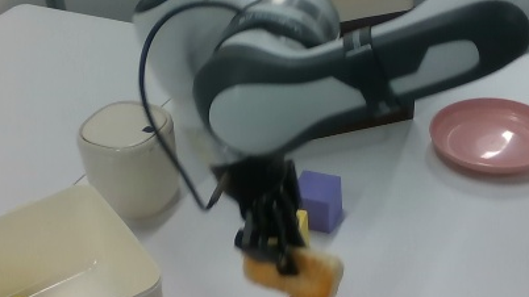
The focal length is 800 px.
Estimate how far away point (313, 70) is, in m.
0.590
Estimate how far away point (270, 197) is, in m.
0.833
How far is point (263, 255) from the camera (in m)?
0.817
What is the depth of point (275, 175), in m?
0.798
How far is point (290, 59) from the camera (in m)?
0.605
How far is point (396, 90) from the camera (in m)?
0.588
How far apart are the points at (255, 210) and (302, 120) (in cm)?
22.1
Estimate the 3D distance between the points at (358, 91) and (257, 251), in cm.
27.8
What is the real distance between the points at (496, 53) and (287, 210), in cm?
36.4
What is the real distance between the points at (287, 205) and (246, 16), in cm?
26.9
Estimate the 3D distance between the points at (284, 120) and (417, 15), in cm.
12.5
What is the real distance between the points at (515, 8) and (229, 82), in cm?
21.1
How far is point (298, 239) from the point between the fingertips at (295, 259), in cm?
2.2
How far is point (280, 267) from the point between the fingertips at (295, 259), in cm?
3.5
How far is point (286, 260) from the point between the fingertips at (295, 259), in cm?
3.7
